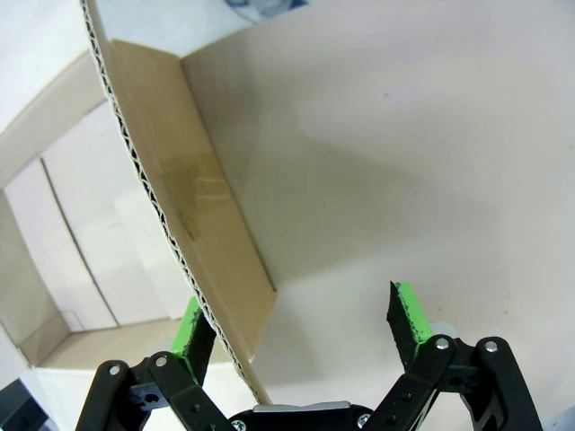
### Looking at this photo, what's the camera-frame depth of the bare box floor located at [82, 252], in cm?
33.4 cm

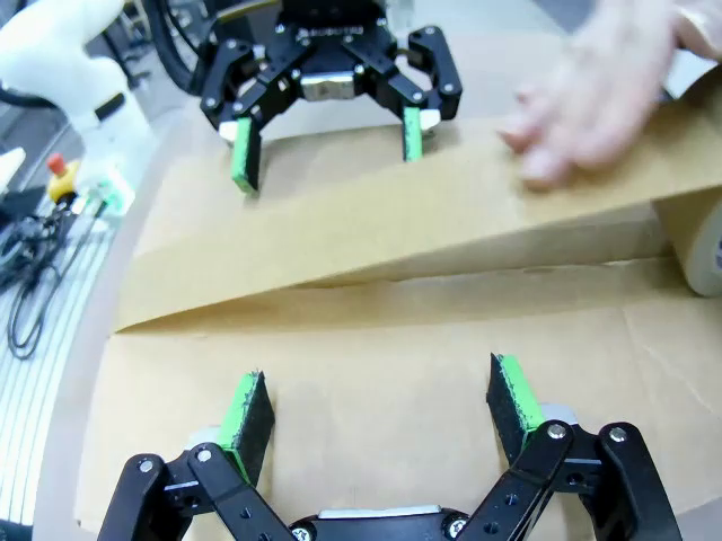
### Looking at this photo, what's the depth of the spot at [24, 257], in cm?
48.8 cm

